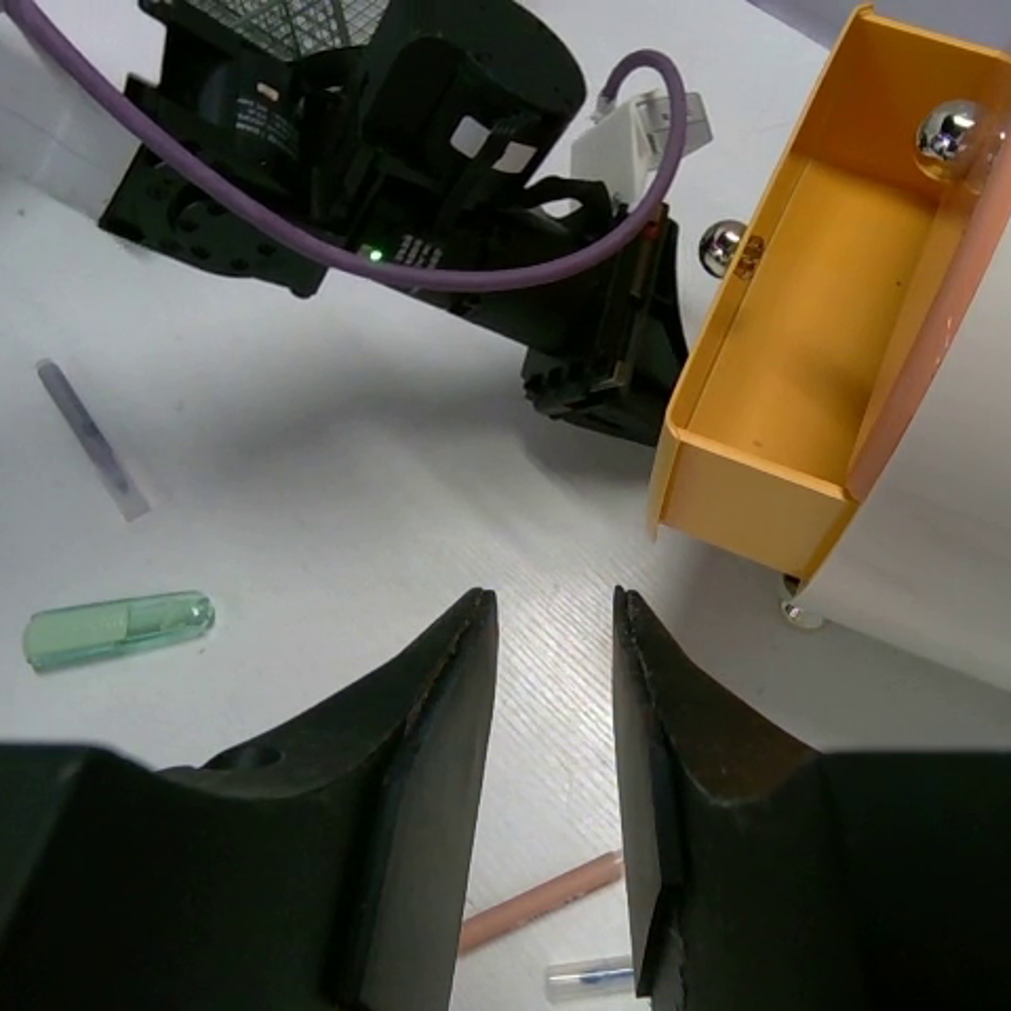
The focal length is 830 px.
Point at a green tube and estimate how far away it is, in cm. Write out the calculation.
Position in the image: (89, 632)
Edge pixels: (23, 646), (213, 607)
Size in pixels = sqrt((213 - 23)^2 + (646 - 607)^2) = 194 px
Physical size ≈ 8.7 cm
Distance = focal length * physical size / size in pixels = 830 * 8.7 / 194 = 37.2 cm
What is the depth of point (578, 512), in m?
0.427
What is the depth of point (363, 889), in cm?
6.4
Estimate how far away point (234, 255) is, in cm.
30.6
